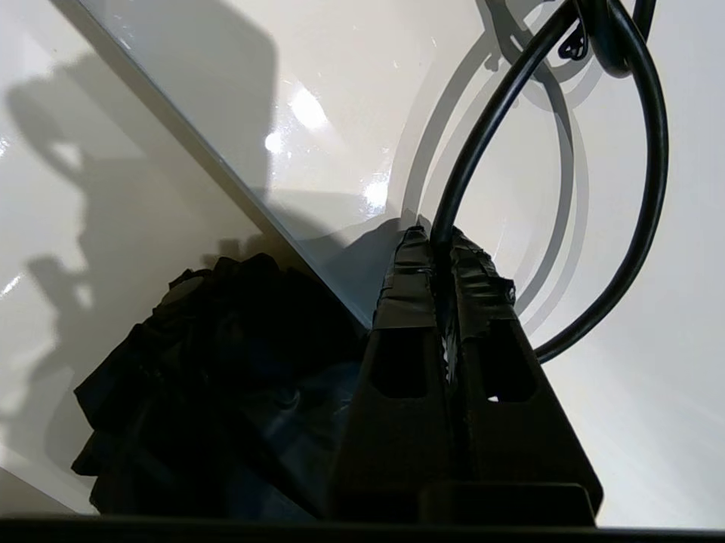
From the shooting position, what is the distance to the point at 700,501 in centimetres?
22.7

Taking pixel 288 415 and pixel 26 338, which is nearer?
pixel 288 415

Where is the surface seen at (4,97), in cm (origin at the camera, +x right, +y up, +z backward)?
(-14.4, 7.0, -20.4)

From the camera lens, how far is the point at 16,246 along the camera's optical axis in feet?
0.72

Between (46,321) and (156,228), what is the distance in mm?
66

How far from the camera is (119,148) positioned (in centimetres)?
22.0

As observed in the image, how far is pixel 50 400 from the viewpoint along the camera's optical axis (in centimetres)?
24.2

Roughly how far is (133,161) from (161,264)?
0.05 meters

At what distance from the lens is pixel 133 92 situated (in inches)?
8.46

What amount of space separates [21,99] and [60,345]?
0.360ft

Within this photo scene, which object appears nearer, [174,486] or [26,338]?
[174,486]

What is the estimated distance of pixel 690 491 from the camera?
0.23 metres

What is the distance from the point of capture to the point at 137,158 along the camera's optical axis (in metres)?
0.22

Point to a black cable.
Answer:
(649, 189)

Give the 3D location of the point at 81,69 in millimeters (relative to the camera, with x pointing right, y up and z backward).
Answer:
(-116, 84, -208)

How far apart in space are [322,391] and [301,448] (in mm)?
21

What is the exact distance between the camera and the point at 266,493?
6.69 inches
